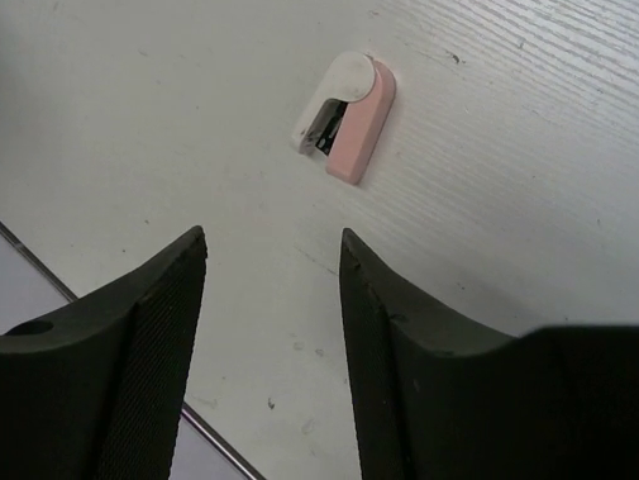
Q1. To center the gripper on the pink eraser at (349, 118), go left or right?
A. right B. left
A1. A

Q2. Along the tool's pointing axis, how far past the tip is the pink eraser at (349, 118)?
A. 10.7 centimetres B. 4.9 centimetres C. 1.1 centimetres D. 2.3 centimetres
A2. A

